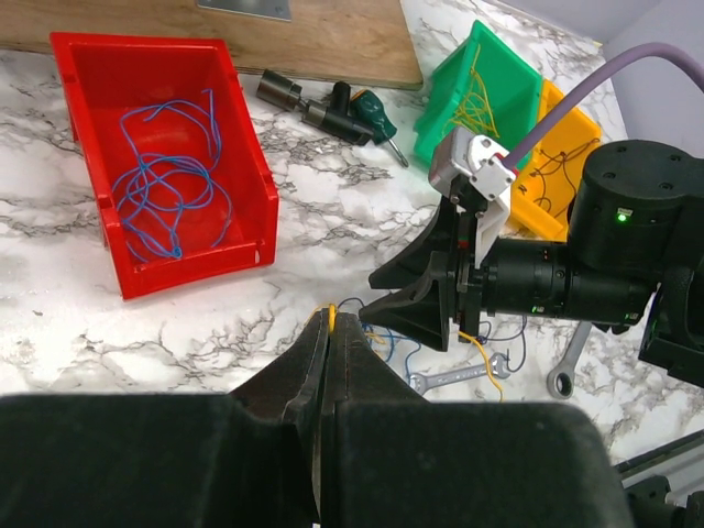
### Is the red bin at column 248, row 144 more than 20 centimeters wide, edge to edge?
no

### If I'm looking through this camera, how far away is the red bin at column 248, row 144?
Approximately 33.1 centimeters.

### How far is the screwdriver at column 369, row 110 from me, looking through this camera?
46.4 centimeters from the camera.

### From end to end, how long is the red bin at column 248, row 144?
close to 18.0 centimeters

